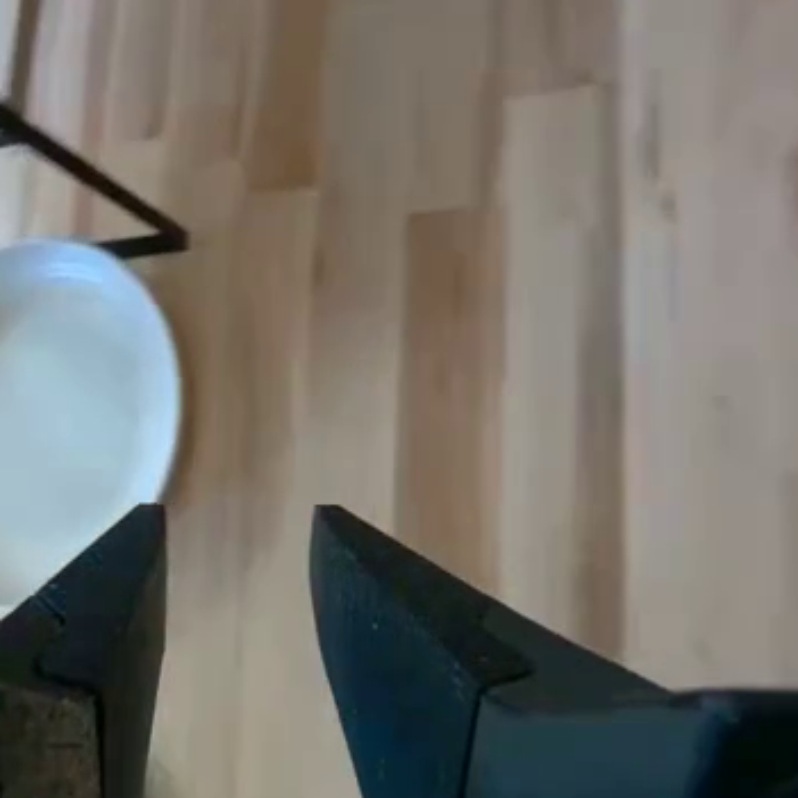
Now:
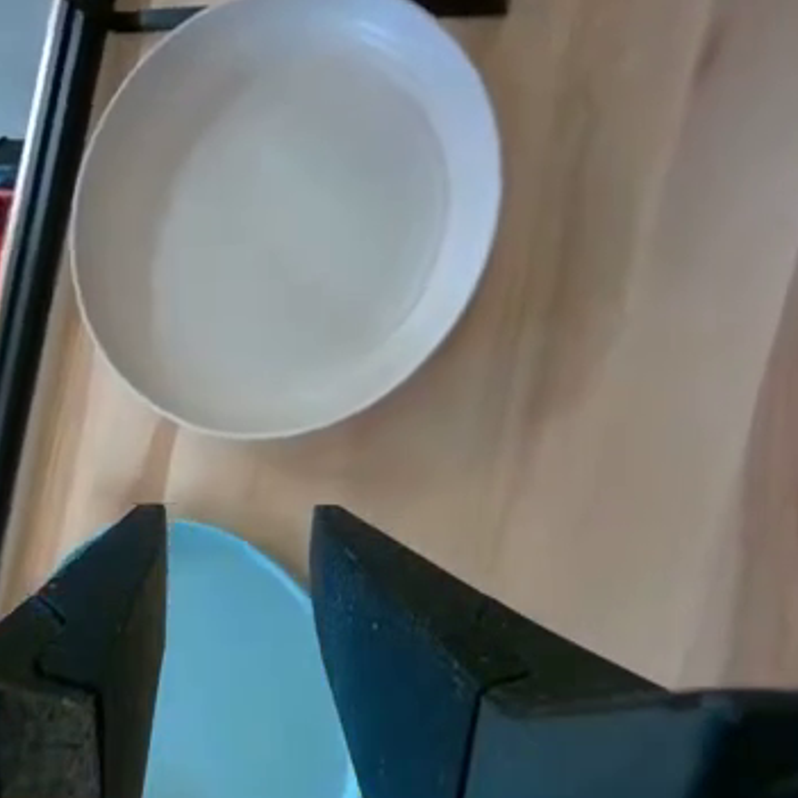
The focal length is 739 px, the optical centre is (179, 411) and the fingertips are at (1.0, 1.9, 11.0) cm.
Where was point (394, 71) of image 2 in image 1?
[106, 298]
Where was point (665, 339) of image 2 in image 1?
[323, 483]
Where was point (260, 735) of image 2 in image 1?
out of view
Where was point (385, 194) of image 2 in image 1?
[116, 390]
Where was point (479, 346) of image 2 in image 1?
[200, 504]
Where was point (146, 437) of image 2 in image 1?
out of view
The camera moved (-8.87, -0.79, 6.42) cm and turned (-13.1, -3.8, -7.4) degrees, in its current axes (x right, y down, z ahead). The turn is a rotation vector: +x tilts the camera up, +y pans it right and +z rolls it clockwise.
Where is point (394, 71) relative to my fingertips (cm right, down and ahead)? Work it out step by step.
Same point in image 1: (106, 298)
Lens distortion: small
Without the rotation = (106, 298) rotated by (13.1, 3.8, 7.4) degrees = (180, 111)
Parallax in x = 180 - 394 = -214 px
Pixels from centre = 180 - 179 = 1 px
Depth = (focal length * move right - pixels from centre * move ahead) / parallax = (739 * (-8.87) - 1 * 6.42) / (-214) = (-6554.93 - 6.42) / (-214) = -6561.35 / (-214) = 30.7 cm
Right of the camera ≈ 9.0 cm
Down from the camera ≈ -14.3 cm
From the fingertips = (right, down, depth) - fingertips = (9.0, -14.3, 30.7) - (1.0, 1.9, 11.0) = (8.0, -16.2, 19.7) cm
Between the fingers? no
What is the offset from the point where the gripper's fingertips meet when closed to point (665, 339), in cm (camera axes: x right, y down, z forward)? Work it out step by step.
Same point in image 1: (323, 483)
Lens distortion: small
Without the rotation = (323, 483) rotated by (13.1, 3.8, 7.4) degrees = (375, 335)
Parallax in x = 375 - 665 = -290 px
Pixels from centre = 375 - 179 = 196 px
Depth = (focal length * move right - pixels from centre * move ahead) / parallax = (739 * (-8.87) - 196 * 6.42) / (-290) = (-6554.93 - 1258.32) / (-290) = -7813.25 / (-290) = 26.9 cm
Right of the camera ≈ 17.9 cm
Down from the camera ≈ -2.6 cm
From the fingertips = (right, down, depth) - fingertips = (17.9, -2.6, 26.9) - (1.0, 1.9, 11.0) = (16.9, -4.5, 15.9) cm
Between the fingers? no
